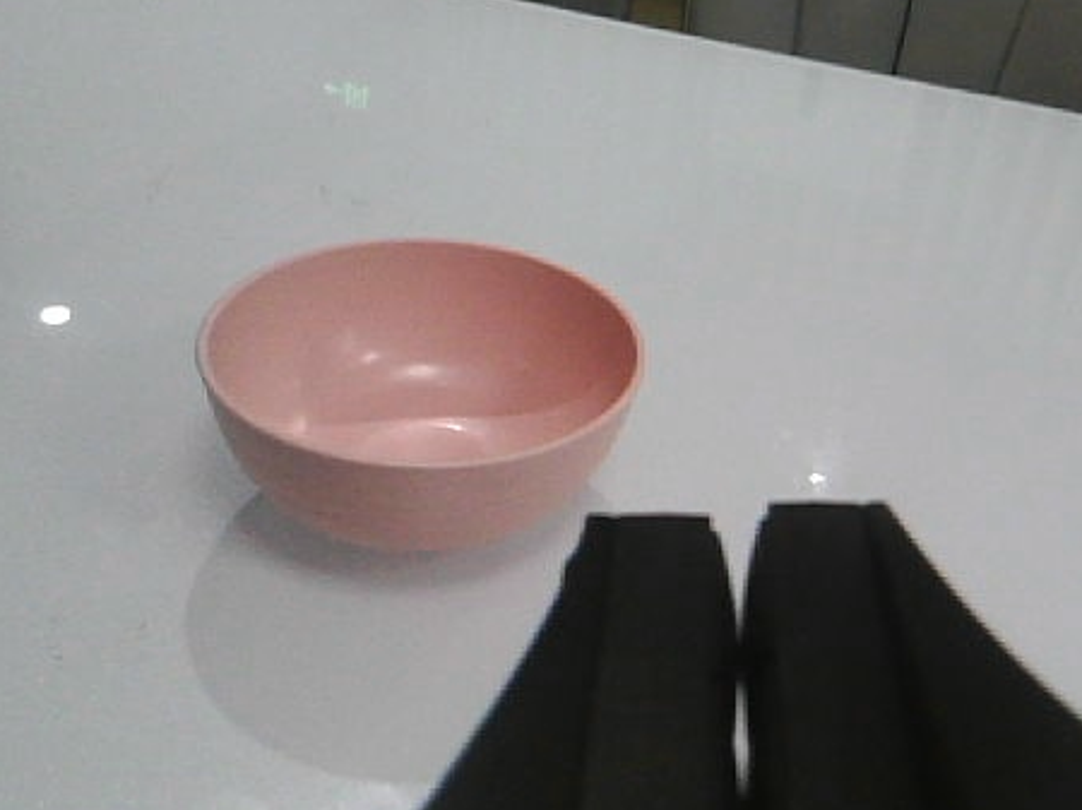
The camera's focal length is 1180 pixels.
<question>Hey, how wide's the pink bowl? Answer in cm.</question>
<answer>12.3</answer>
